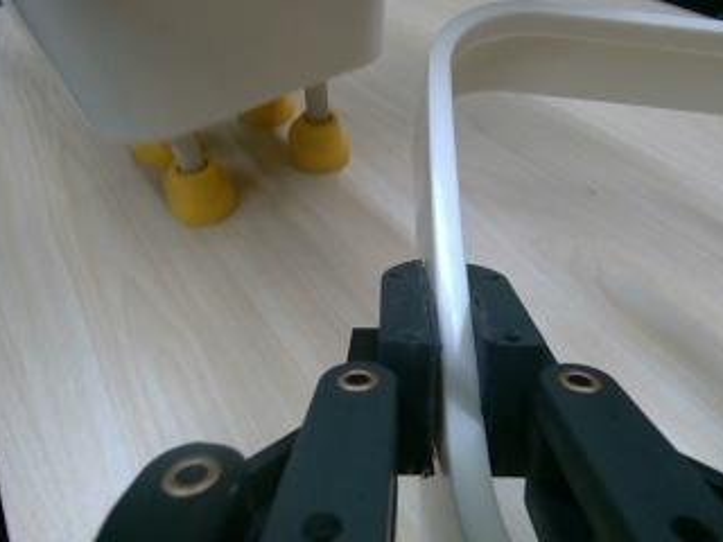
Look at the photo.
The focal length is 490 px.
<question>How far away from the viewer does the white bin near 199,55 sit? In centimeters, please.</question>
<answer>18.5</answer>
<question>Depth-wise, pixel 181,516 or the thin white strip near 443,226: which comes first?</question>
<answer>pixel 181,516</answer>
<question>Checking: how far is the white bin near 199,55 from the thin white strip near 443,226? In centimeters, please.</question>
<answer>13.7</answer>
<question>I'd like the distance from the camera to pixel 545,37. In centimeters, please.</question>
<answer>16.3</answer>
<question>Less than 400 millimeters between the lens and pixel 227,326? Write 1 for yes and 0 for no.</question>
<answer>1</answer>
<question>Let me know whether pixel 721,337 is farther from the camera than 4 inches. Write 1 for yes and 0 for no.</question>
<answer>1</answer>
